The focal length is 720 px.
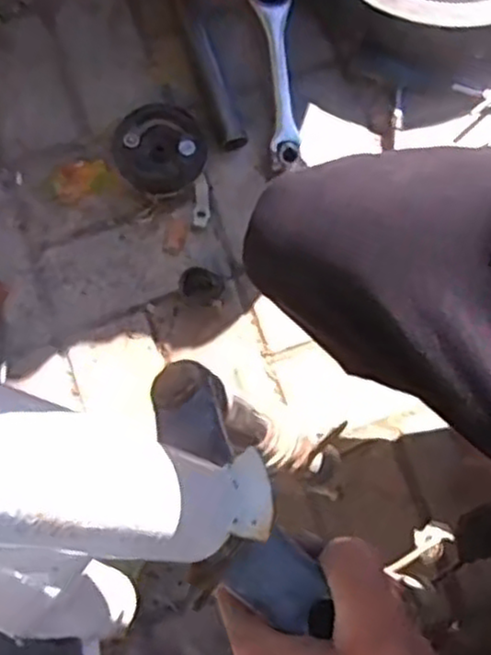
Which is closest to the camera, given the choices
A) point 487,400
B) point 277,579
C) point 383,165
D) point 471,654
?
point 277,579

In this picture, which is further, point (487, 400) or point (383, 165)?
point (383, 165)

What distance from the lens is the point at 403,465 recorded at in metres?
0.748

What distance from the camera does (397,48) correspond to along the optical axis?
2.541ft

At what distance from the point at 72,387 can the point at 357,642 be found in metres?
0.545

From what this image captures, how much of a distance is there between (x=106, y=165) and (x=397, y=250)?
1.399ft

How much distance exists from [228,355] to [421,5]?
0.426 m

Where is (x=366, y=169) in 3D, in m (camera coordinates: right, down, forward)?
(0.088, -0.115, 0.525)

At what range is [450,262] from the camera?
1.531 ft

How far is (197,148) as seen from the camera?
0.763 m

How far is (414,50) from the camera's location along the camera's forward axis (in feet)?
2.547

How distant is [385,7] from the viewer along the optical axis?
0.764 meters

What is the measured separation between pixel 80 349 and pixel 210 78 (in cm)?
33.1

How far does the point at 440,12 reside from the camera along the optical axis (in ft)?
2.516

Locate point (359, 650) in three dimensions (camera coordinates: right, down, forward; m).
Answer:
(0.041, 0.117, 0.265)

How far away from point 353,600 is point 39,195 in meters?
0.640

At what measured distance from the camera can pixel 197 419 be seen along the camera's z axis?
31.6cm

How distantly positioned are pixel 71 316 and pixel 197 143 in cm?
23.0

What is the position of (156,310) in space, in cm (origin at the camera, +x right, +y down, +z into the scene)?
(-9.5, -1.9, 77.4)

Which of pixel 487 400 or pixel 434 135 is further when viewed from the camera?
pixel 434 135

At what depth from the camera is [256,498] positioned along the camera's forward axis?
0.268m

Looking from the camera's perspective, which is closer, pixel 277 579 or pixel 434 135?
pixel 277 579

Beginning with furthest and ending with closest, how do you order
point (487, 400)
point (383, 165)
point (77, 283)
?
1. point (77, 283)
2. point (383, 165)
3. point (487, 400)
